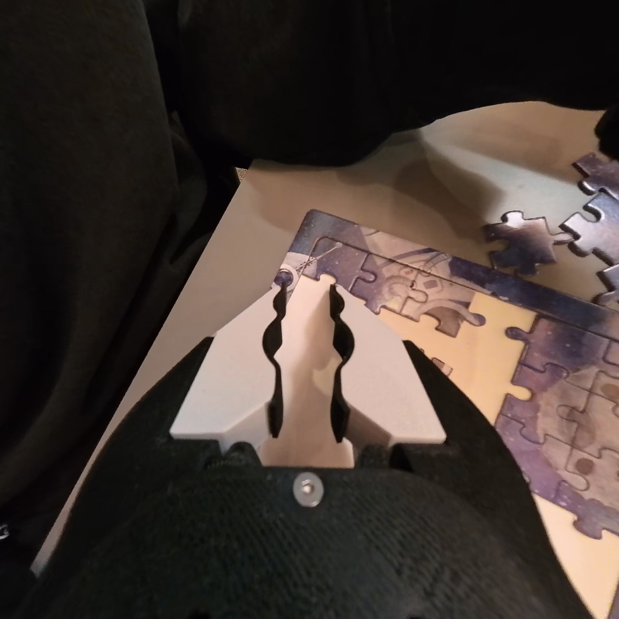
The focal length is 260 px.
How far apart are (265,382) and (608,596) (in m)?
0.175

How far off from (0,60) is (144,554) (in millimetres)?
158

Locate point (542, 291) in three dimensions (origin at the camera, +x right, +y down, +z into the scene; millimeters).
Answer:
(123, -9, 137)

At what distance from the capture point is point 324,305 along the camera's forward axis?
15.7cm

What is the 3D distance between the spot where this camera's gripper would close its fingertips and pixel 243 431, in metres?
0.100

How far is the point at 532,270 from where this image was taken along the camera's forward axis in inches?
5.51

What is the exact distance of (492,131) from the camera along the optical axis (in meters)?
0.158

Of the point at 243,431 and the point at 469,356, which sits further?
the point at 469,356

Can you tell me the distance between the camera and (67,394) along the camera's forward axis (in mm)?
151

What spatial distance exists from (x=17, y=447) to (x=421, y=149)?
11.63 inches

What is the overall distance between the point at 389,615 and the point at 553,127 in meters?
0.230

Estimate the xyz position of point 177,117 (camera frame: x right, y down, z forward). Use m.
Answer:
(-0.096, -0.139, 0.188)

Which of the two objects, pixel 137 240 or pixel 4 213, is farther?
pixel 137 240

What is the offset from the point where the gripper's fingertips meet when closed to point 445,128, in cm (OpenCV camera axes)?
(8.6, -10.0, 1.1)

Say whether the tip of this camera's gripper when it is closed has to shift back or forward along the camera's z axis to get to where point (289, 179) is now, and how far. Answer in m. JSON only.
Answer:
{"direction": "forward", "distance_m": 0.025}

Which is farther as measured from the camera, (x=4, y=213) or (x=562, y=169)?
(x=562, y=169)

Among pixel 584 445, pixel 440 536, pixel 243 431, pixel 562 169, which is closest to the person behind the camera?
pixel 440 536

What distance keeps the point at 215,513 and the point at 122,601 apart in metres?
0.015

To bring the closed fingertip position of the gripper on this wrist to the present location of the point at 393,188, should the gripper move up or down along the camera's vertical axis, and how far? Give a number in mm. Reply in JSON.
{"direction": "up", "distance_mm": 62}

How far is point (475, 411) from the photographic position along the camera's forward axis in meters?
0.069

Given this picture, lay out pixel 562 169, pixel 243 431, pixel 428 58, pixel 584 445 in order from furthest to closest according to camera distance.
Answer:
pixel 562 169, pixel 584 445, pixel 428 58, pixel 243 431

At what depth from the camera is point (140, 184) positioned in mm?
136

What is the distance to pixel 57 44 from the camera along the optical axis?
9.8cm

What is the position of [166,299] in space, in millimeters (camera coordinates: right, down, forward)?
(-96, -7, 175)

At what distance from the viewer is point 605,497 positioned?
0.116m

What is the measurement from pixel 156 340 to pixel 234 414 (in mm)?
133

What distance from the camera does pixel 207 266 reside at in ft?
0.578
